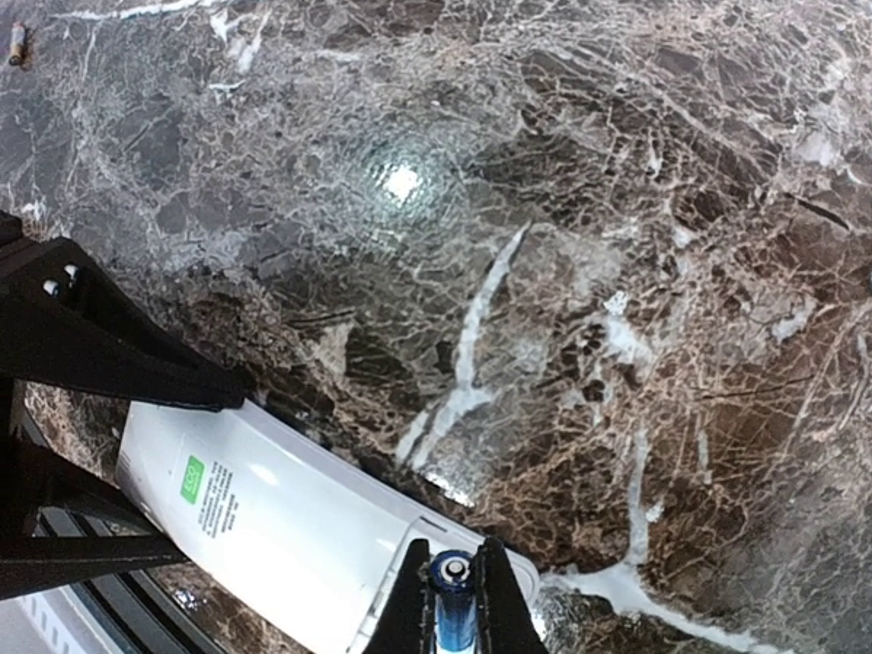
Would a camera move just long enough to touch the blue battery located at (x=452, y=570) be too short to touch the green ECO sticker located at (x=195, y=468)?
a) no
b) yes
b)
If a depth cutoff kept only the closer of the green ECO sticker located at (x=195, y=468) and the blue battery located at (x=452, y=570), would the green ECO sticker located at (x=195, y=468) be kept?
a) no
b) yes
a)
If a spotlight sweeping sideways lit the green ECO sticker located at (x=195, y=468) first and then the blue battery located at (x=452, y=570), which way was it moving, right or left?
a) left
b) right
b)
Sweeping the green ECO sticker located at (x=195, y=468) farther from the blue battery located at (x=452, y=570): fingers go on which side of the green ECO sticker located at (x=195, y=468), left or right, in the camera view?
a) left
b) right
b)
